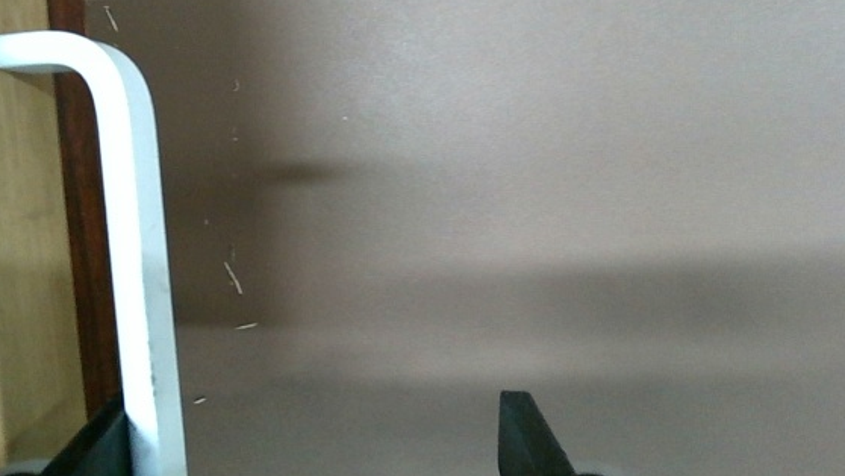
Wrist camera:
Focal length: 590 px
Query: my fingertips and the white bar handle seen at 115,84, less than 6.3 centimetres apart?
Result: no
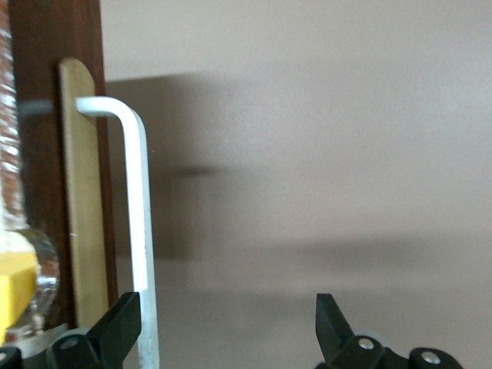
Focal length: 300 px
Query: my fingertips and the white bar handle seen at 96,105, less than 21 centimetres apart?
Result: yes
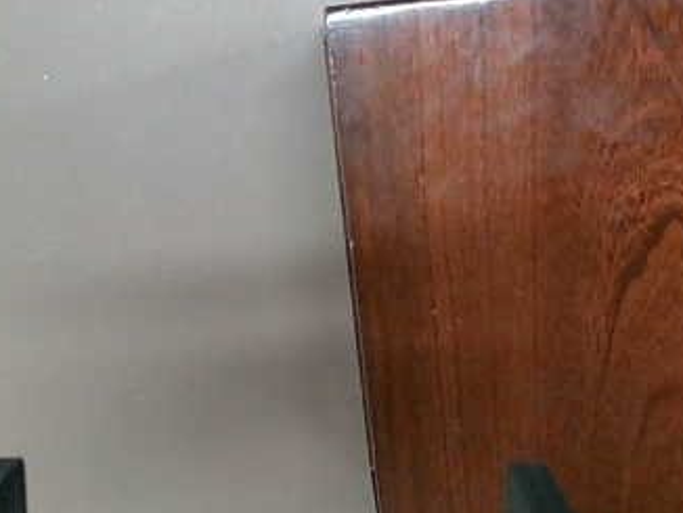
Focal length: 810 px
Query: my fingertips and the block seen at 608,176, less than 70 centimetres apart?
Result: yes
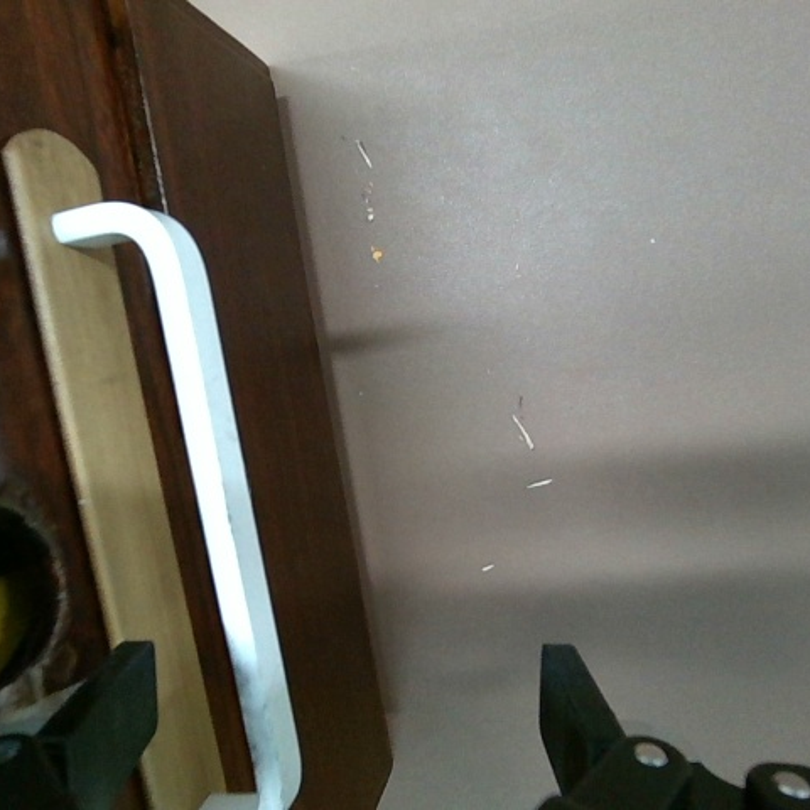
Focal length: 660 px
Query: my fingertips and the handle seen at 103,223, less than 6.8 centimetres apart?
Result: no
